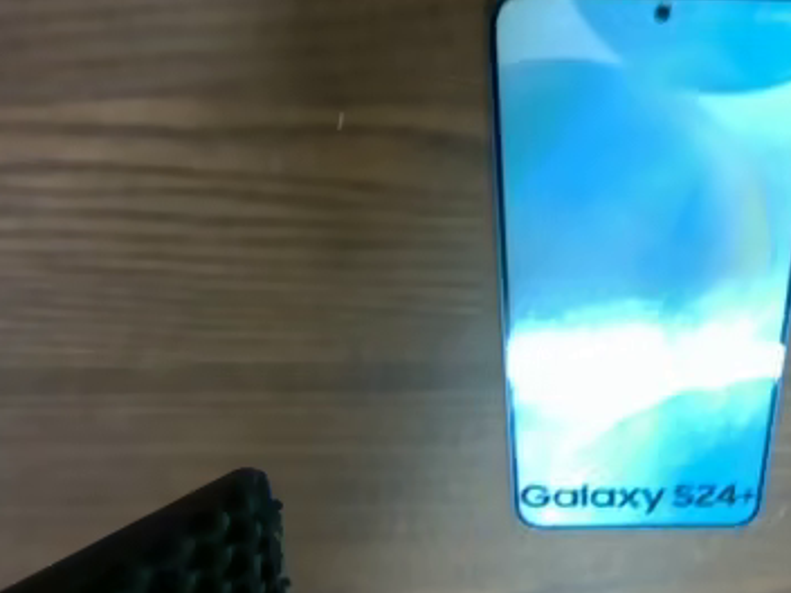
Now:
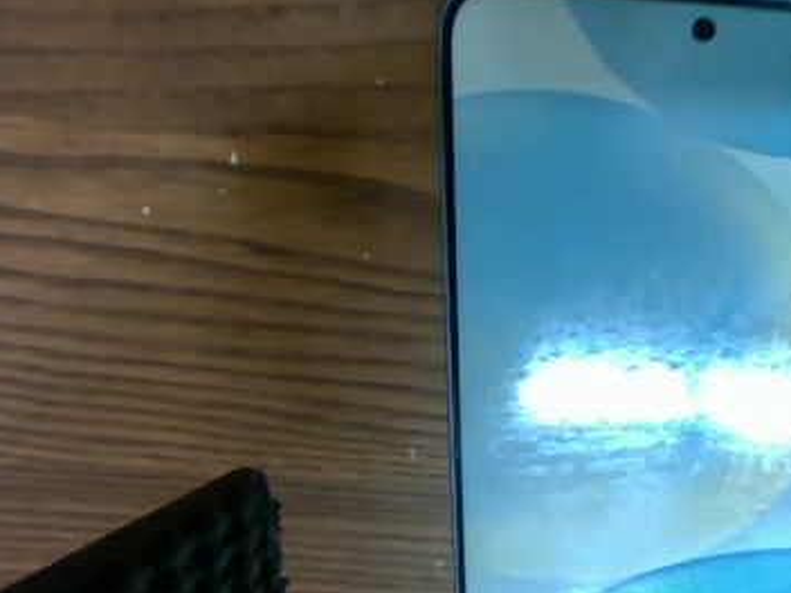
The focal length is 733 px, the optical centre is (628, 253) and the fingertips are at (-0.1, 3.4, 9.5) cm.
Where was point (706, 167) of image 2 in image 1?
[672, 112]
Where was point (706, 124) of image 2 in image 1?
[669, 76]
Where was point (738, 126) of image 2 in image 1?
[690, 76]
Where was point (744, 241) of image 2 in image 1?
[699, 161]
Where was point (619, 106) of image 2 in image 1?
[611, 69]
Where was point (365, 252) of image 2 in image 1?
[434, 184]
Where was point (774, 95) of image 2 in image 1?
[712, 54]
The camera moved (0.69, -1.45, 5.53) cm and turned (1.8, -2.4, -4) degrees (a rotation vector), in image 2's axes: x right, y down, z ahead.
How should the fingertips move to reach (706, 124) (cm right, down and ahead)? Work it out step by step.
Match in image 1: (669, 76)
Lens distortion: small
Without the rotation = (669, 76) rotated by (-1.8, 2.4, 4) degrees = (711, 104)
Disparity in y = 104 - 124 = -20 px
Pixels from centre = 104 - 253 = -149 px
Depth = (focal length × move down - pixels from centre × move ahead) / disparity = (733 × (-1.45) - (-149) × 5.53) / (-20) = (-1062.85 - (-823.97)) / (-20) = -238.88 / (-20) = 11.9 cm
Right of the camera = (x - centre x) × depth / focal length = (706 - 628) × 11.9 / 733 = 1.3 cm
Down from the camera = (y - centre y) × depth / focal length = (124 - 253) × 11.9 / 733 = -2.1 cm
From the fingertips = (right, down, depth) - fingertips = (1.3, -2.1, 11.9) - (-0.1, 3.4, 9.5) = (1.4, -5.5, 2.4) cm
Would the fingertips close on that exact spot? no
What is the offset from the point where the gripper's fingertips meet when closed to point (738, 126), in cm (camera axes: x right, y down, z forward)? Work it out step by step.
Match in image 1: (690, 76)
Lens distortion: small
Without the rotation = (690, 76) rotated by (-1.8, 2.4, 4) degrees = (732, 105)
Disparity in y = 105 - 126 = -21 px
Pixels from centre = 105 - 253 = -148 px
Depth = (focal length × move down - pixels from centre × move ahead) / disparity = (733 × (-1.45) - (-148) × 5.53) / (-21) = (-1062.85 - (-818.44)) / (-21) = -244.41 / (-21) = 11.6 cm
Right of the camera = (x - centre x) × depth / focal length = (738 - 628) × 11.6 / 733 = 1.7 cm
Down from the camera = (y - centre y) × depth / focal length = (126 - 253) × 11.6 / 733 = -2.0 cm
From the fingertips = (right, down, depth) - fingertips = (1.7, -2.0, 11.6) - (-0.1, 3.4, 9.5) = (1.8, -5.4, 2.1) cm
Would the fingertips close on that exact spot? no
